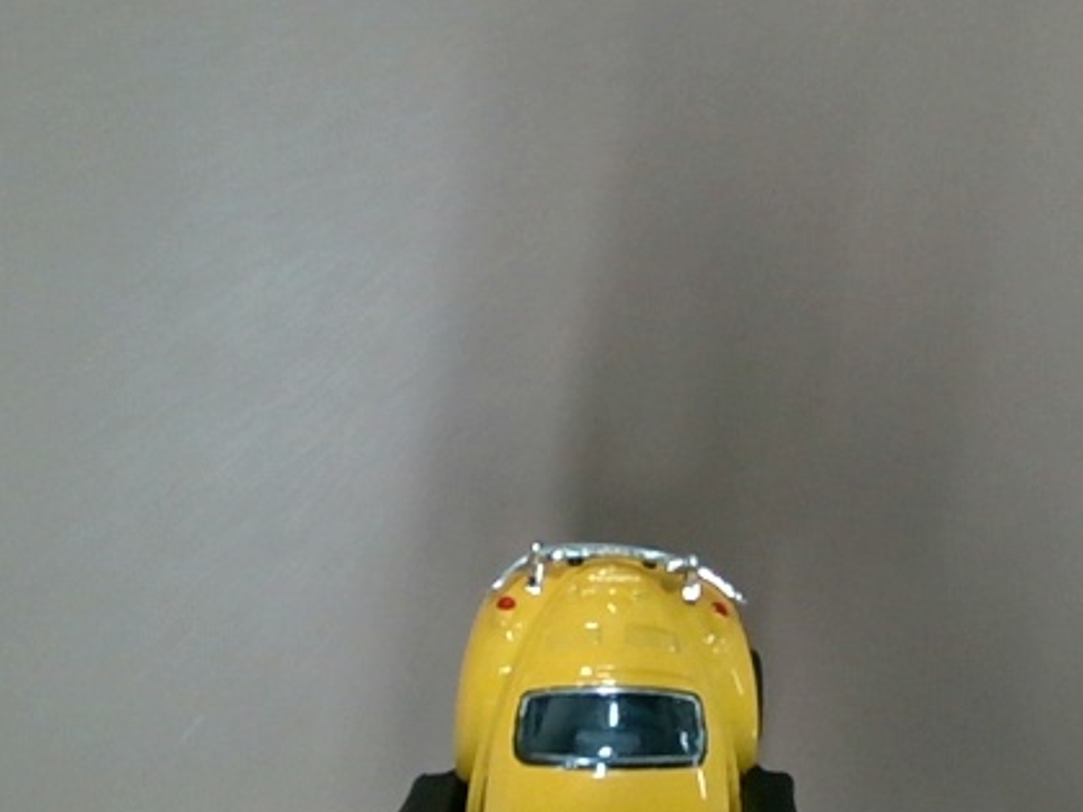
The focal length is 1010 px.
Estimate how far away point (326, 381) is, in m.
0.239
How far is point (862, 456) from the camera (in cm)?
26.1
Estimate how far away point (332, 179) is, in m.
0.234
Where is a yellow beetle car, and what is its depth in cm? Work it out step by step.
Location: (606, 733)
Edges: (468, 799), (737, 802)
Apparent span = sqrt((737 - 468)^2 + (802 - 799)^2) = 269 px
True span ≈ 3.6 cm
Depth = focal length * true span / apparent span = 1010 * 3.6 / 269 = 13.5 cm
